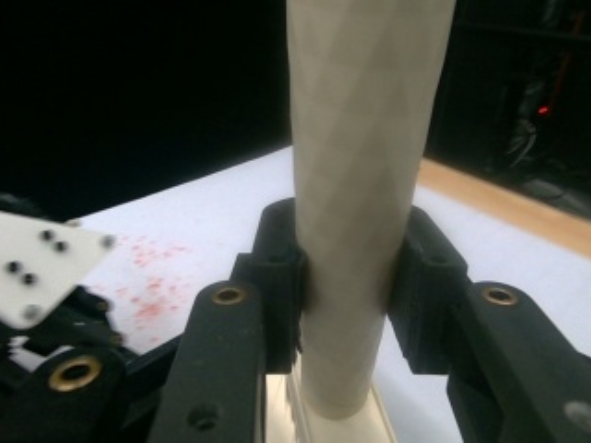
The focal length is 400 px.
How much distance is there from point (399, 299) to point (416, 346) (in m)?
0.011

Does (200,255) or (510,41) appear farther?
(510,41)

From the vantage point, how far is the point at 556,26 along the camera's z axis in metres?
1.599

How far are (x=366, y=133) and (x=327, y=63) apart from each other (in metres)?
0.013

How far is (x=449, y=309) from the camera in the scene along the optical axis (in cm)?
7.6

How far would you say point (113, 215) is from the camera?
0.448 meters

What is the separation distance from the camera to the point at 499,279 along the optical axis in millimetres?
336

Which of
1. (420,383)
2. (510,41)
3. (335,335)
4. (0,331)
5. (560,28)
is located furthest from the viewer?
(560,28)

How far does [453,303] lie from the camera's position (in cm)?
7.6

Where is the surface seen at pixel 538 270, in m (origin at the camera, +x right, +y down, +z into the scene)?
(0.212, 0.043, 0.343)

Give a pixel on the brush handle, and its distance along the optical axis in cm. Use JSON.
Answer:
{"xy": [361, 185], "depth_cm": 7.1}

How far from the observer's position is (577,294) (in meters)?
0.317

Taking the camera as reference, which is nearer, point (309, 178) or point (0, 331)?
point (309, 178)

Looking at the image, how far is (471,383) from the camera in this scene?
7.0 cm

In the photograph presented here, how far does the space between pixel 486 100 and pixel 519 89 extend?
366mm

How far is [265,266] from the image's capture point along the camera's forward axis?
0.253 ft

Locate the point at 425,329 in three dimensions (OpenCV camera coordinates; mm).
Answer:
(26, 21, 79)

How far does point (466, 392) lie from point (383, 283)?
1.05 inches
